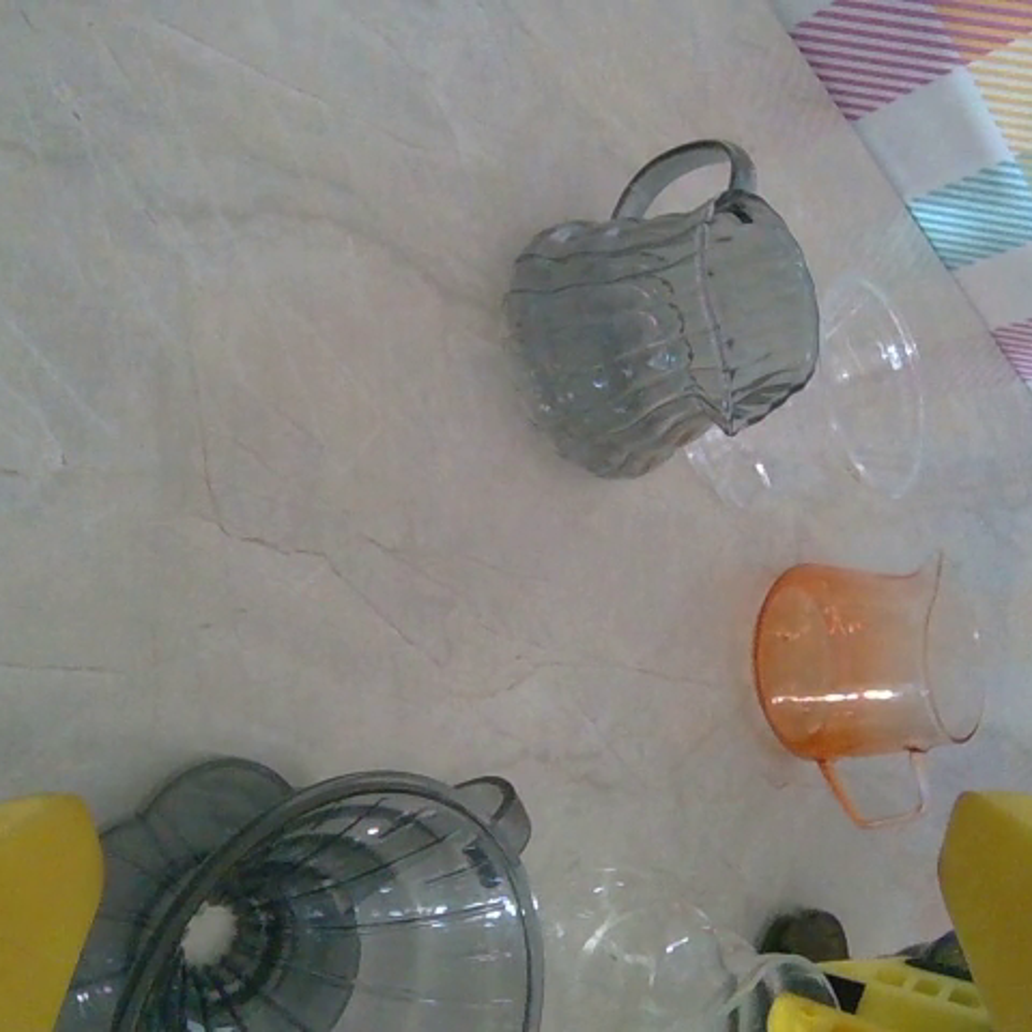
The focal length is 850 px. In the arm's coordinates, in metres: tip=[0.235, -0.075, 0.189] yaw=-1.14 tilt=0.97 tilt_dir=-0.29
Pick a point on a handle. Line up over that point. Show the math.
Handle: at (684, 160)
Spot straight below the gripper: (48, 764)
Gap right in the picture ≈ 0.199 m
Gap up in the picture ≈ 0.235 m
Picture right, in the arm's axes = (cos(yaw), sin(yaw)) = (cos(-1.14), sin(-1.14)) = (0.418, -0.909)
Picture up, in the arm's axes = (-sin(yaw), cos(yaw)) = (0.909, 0.418)
Move = gap right · picture right + gap up · picture up = 0.199 · (0.418, -0.909) + 0.235 · (0.909, 0.418) = (0.297, -0.083) m
Goal = tip + move = (0.235, -0.075) + (0.297, -0.083) = (0.532, -0.158) m
Length of the move = √(0.297² + (-0.083)²) = 0.308 m
Already lined up (within 0.02 m)? 0.308 ≥ 0.02, so no
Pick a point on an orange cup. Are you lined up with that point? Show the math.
Orange cup: at (852, 643)
Spot straight below the gripper: (48, 764)
Gap right in the picture ≈ 0.330 m
Gap up in the picture ≈ 0.041 m
Picture right, in the arm's axes = (cos(yaw), sin(yaw)) = (cos(-1.14), sin(-1.14)) = (0.418, -0.909)
Picture up, in the arm's axes = (-sin(yaw), cos(yaw)) = (0.909, 0.418)
Move = gap right · picture right + gap up · picture up = 0.330 · (0.418, -0.909) + 0.041 · (0.909, 0.418) = (0.175, -0.283) m
Goal = tip + move = (0.235, -0.075) + (0.175, -0.283) = (0.410, -0.358) m
Length of the move = √(0.175² + (-0.283)²) = 0.333 m
Lined up (within 0.02 m)? 0.333 ≥ 0.02, so no
